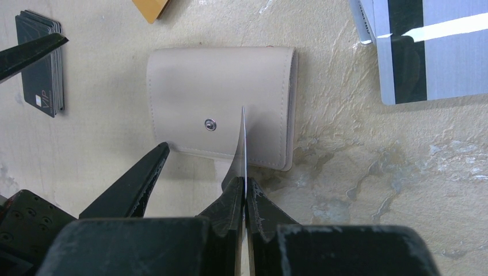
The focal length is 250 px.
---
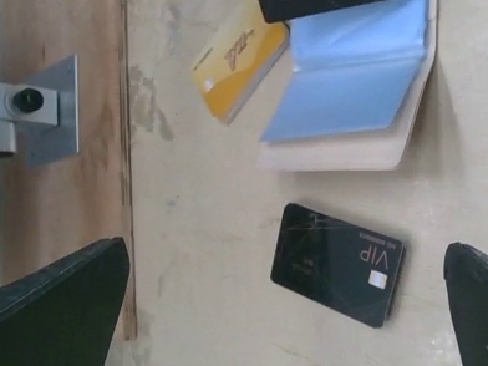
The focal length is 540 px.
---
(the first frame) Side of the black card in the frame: left.
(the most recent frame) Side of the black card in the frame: right.
